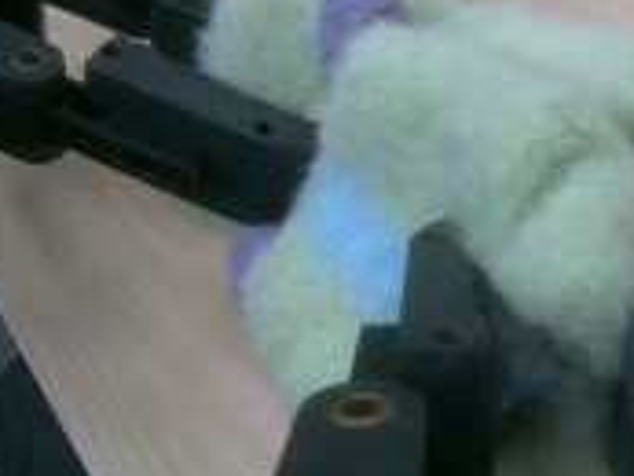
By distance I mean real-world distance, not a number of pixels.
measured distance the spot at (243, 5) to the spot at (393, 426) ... 9.3 cm
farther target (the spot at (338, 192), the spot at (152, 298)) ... the spot at (152, 298)
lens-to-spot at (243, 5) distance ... 13.9 cm
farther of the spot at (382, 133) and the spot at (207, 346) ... the spot at (207, 346)
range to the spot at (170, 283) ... 21.4 cm
